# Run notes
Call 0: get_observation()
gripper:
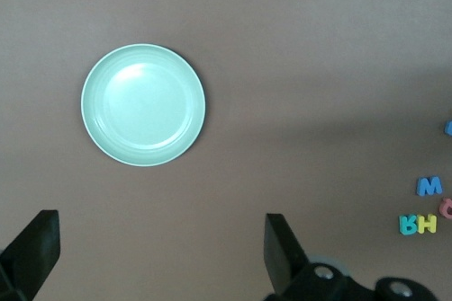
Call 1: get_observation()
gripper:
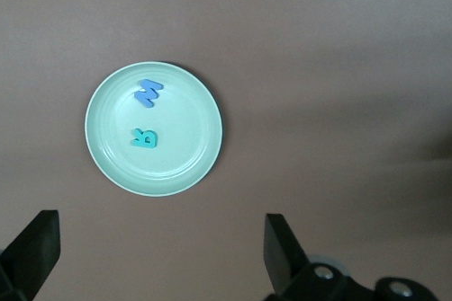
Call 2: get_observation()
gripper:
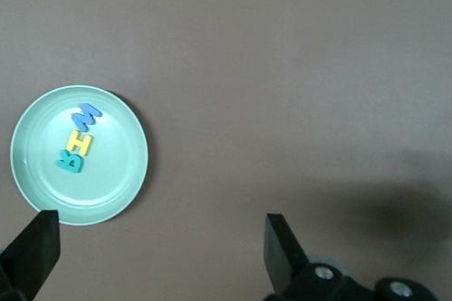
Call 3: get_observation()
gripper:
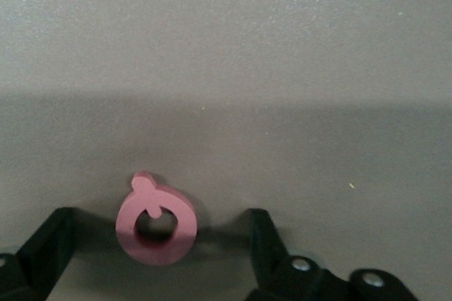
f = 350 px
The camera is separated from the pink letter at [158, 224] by 14.6 centimetres.
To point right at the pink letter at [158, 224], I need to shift 0.1 centimetres left and 1.1 centimetres up.
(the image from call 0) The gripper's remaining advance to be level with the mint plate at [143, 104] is 41.7 centimetres.
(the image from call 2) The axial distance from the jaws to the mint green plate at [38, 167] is 34.4 centimetres.
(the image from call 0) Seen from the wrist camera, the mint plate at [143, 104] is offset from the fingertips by 5.8 centimetres left.
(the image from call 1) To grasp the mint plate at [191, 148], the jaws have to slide right.
